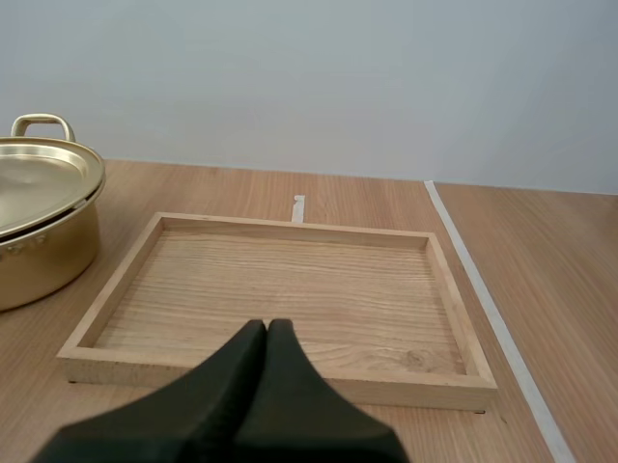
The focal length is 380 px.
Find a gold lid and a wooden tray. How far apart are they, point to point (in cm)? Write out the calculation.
Gold lid: pixel (48, 174), depth: about 29.4 cm
Wooden tray: pixel (370, 296), depth: about 29.5 cm
Offset in the image plane: about 27.3 cm
Depth offset = 29.5 - 29.4 = 0.1 cm
Total distance = sqrt(offset in the image plane^2 + depth offset^2) = sqrt(27.3^2 + 0.1^2) = 27.3 cm
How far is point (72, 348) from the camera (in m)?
0.221
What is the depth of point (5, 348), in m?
0.244
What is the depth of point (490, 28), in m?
0.375
